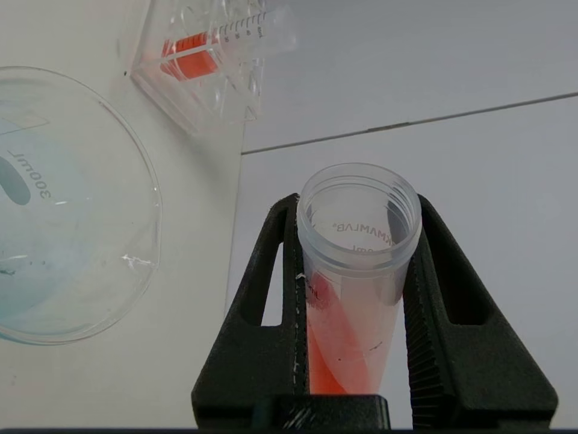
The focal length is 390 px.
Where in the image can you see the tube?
(351,313)

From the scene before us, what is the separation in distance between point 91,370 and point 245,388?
21.3 centimetres

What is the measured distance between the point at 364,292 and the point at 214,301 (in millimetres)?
296

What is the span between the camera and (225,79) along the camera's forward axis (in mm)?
315

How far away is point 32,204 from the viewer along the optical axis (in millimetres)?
192

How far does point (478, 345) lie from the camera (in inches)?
2.91

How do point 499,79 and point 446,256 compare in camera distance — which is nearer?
point 446,256

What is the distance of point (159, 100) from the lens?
0.33 meters

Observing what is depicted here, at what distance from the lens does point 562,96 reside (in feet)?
1.17

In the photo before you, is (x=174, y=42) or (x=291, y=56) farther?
(x=291, y=56)

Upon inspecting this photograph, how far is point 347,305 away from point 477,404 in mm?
47

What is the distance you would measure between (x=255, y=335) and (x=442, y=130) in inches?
14.30

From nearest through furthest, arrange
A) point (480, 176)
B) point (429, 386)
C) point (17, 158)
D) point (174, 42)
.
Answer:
point (429, 386) < point (17, 158) < point (174, 42) < point (480, 176)

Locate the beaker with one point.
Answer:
(79, 242)

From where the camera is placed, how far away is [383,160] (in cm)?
39.8

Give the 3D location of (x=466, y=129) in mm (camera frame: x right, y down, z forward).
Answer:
(176, -87, 377)

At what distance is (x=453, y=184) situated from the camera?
0.36m

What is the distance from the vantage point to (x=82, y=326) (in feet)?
0.75

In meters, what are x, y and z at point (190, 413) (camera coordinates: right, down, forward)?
(-0.080, 0.160, 0.323)
